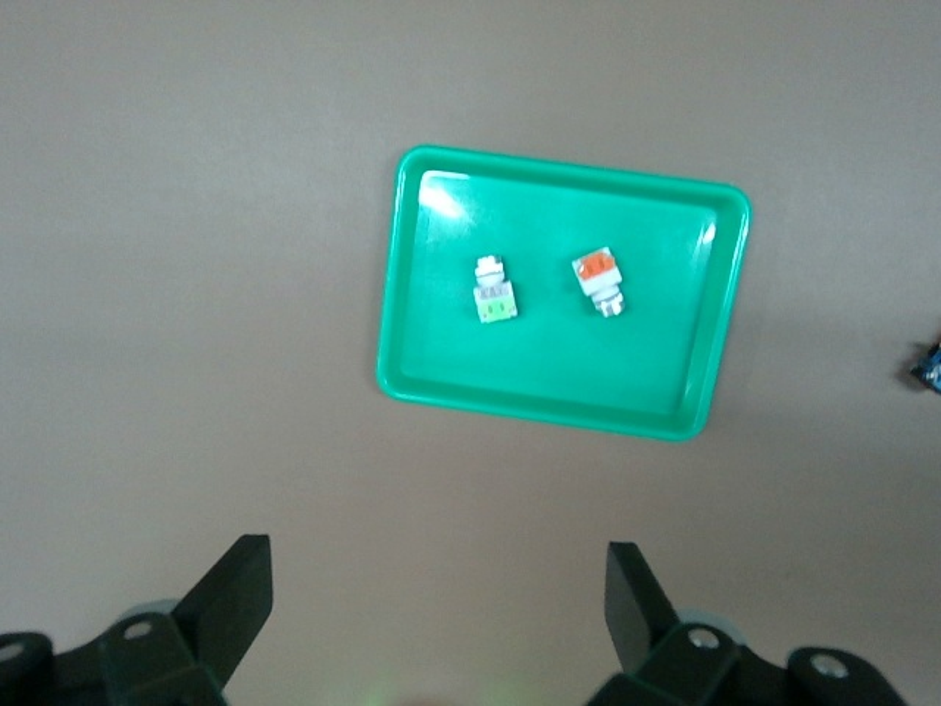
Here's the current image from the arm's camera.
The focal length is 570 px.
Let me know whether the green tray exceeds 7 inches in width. Yes.
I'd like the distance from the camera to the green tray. Around 23.3 inches.
